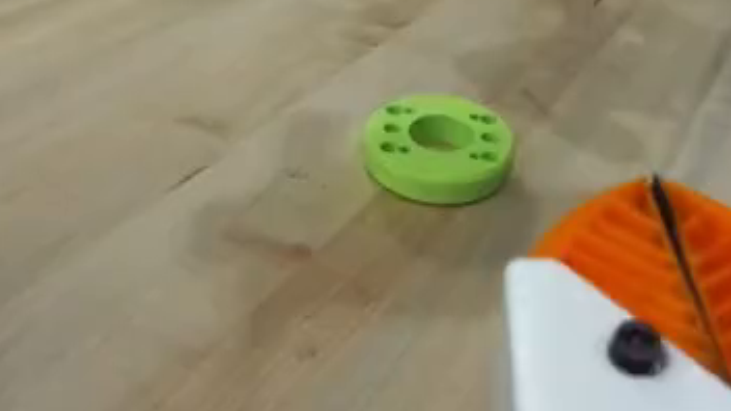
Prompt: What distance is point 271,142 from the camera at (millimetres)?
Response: Roughly 463 millimetres.

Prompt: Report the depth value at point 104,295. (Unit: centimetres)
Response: Close to 37.0 centimetres.

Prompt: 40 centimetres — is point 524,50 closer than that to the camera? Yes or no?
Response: no

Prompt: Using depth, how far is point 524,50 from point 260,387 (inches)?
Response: About 13.4 inches.

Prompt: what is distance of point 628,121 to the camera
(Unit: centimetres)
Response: 49.5 centimetres from the camera.

